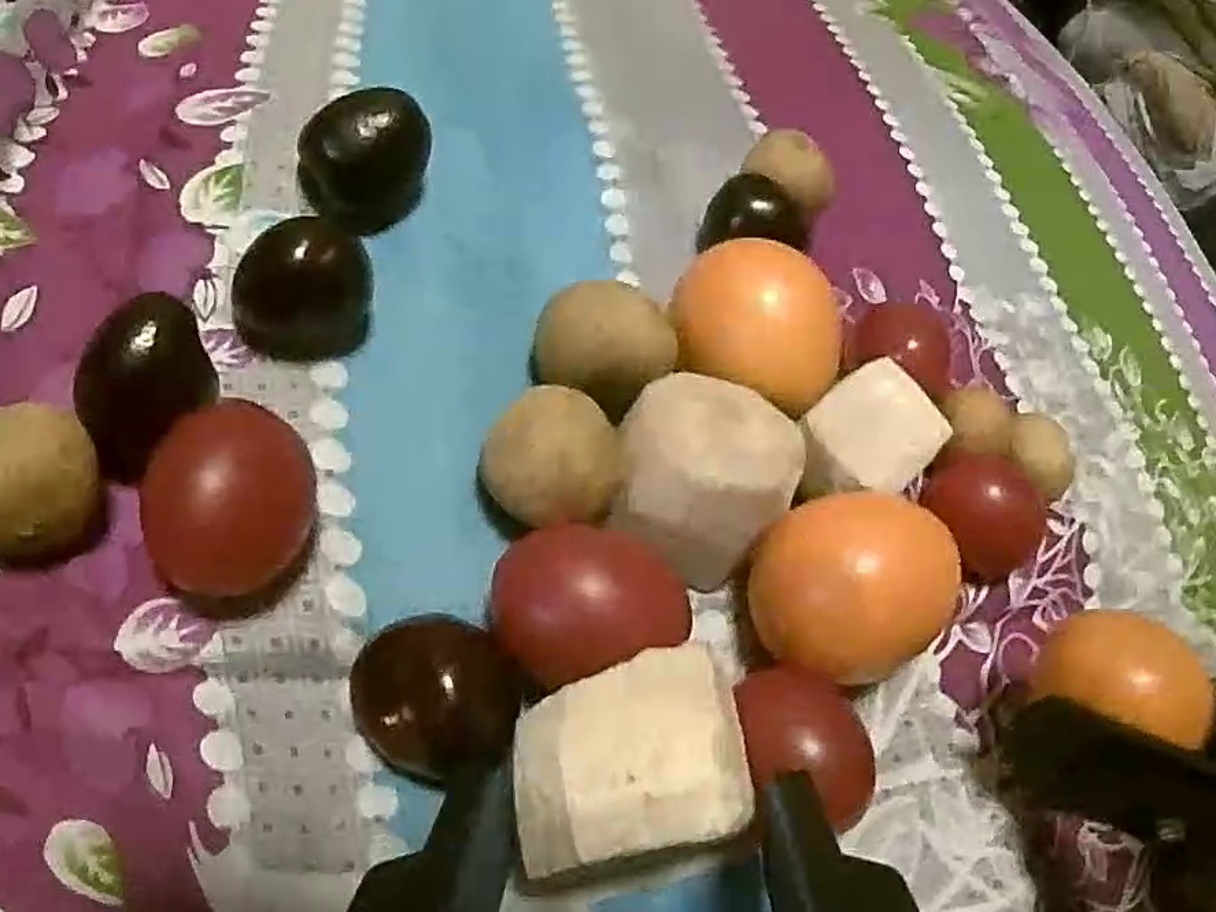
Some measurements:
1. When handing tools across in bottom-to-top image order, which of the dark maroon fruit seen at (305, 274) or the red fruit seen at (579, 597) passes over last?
the dark maroon fruit
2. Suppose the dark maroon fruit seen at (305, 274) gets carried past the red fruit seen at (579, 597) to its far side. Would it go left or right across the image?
right
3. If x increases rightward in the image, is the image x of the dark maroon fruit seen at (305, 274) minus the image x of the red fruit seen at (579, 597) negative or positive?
negative
